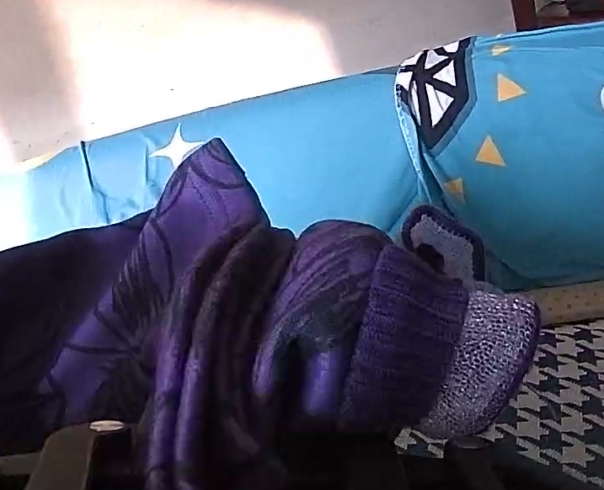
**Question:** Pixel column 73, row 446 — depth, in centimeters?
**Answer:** 8.4

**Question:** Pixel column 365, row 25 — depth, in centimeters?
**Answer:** 127.8

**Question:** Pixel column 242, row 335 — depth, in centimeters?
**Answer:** 10.7

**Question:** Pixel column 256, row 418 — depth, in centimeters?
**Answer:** 9.8

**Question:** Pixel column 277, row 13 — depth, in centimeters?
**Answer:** 115.5

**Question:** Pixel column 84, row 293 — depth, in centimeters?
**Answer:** 21.0

